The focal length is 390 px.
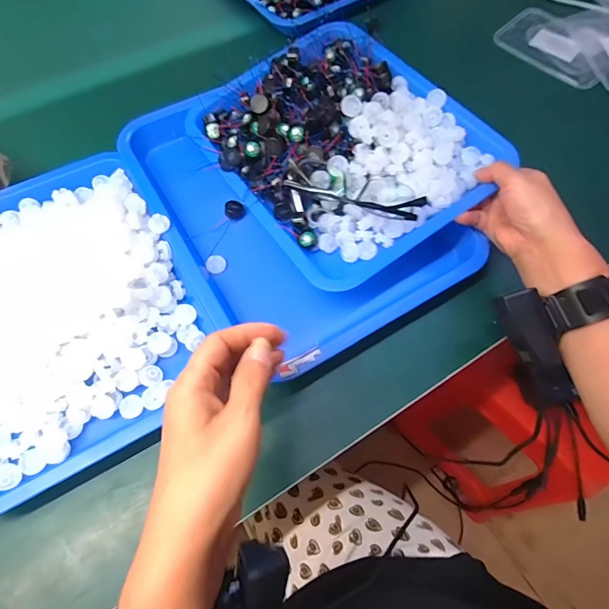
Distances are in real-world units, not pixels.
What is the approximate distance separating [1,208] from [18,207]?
18mm

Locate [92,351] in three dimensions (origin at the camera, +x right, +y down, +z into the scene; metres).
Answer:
(-0.195, 0.043, 0.362)

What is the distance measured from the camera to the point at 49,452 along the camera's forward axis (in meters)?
0.34

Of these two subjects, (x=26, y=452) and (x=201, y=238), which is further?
(x=201, y=238)

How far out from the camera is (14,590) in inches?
12.40

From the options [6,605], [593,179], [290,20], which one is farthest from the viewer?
[593,179]

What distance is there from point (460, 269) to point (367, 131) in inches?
6.98

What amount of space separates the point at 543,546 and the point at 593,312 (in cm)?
87.2

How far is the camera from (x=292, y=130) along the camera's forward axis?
0.41 meters

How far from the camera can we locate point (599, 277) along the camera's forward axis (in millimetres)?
333

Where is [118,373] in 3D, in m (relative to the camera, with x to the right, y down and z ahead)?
(-0.172, 0.064, 0.366)

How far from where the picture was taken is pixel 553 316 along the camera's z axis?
1.127ft

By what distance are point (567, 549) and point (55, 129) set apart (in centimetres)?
129.2

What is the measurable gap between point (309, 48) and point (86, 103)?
0.34 m

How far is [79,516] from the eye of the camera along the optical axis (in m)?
0.34

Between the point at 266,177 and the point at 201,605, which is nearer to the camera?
the point at 201,605

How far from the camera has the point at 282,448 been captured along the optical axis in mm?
386

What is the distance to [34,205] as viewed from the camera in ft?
1.46

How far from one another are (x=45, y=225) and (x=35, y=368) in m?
0.16

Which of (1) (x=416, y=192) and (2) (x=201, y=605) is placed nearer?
(2) (x=201, y=605)

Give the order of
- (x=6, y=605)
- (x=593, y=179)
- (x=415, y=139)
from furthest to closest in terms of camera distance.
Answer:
(x=593, y=179) → (x=415, y=139) → (x=6, y=605)

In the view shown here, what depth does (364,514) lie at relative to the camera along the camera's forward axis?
475 millimetres

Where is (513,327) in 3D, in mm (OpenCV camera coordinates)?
(183, 20, 346)
